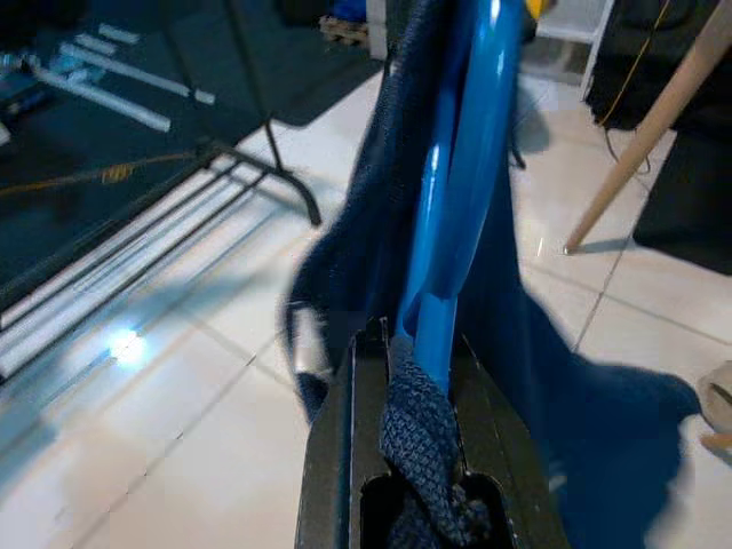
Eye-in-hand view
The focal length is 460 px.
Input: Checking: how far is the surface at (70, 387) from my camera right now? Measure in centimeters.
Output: Approximately 96.6 centimeters.
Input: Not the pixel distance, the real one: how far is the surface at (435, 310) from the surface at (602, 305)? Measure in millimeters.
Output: Approximately 1100 millimeters.
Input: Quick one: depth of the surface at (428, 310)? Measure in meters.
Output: Approximately 0.081 meters.
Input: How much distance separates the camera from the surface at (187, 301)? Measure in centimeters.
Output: Approximately 110.9 centimeters.
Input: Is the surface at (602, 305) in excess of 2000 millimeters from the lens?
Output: No.
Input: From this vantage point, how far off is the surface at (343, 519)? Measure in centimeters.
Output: Approximately 5.9 centimeters.
